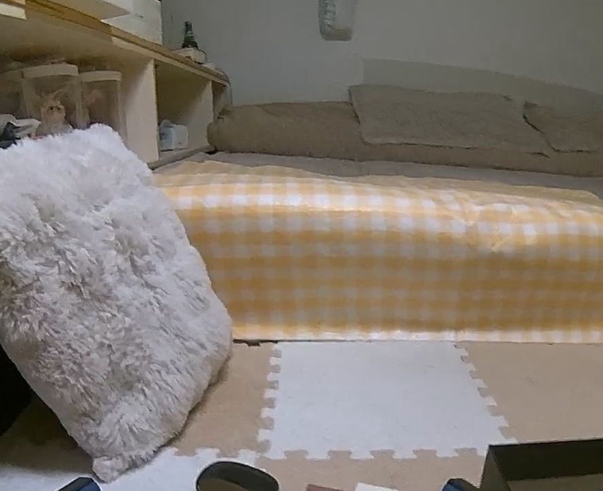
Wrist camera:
Distance of the fluffy white pillow near (81, 289) from the lens? A rough figure will do. Reply in plain English. I'd say 46 cm.
I want to know how far pixel (338, 8) is from the black oval case near (236, 489). A rough figure will do. Reply in plain English. Approximately 199 cm.
distance from camera to the black oval case near (236, 489)? A rough figure will do. Reply in plain English. I'd say 42 cm.
Compute the norm of the vector from pixel (186, 375) to the fluffy white pillow near (81, 289). A rough figure will do. Reply in plain English. approx 16 cm
quick q: pixel (533, 38) under 120 cm from the cam? No
Tell me how much more distant pixel (377, 268) is than pixel (186, 375). A rough figure will do. Reply in plain English. by 20 cm
Does pixel (468, 288) fall at a range of less than 53 cm from the camera? No
